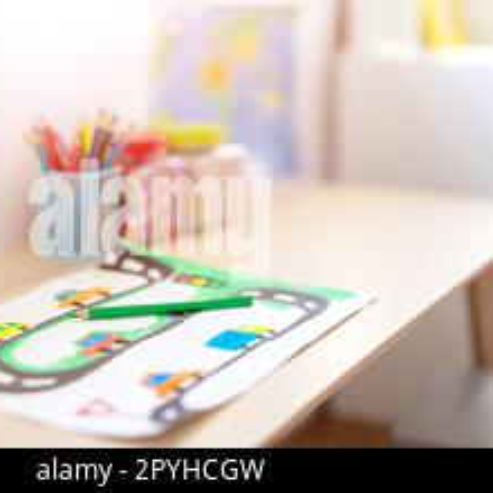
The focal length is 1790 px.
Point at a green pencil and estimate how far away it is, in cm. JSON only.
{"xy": [164, 308], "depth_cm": 167.4}
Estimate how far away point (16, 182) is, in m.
1.93
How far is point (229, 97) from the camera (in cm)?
243.9
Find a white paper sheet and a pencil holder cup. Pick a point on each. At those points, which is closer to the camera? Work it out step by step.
White paper sheet: pixel (115, 352), depth ≈ 156.7 cm
Pencil holder cup: pixel (77, 214), depth ≈ 184.8 cm
Comparison: 156.7 < 184.8
Closer to the camera: white paper sheet
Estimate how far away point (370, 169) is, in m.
2.57
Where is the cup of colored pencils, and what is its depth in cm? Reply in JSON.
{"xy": [84, 178], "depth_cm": 184.1}
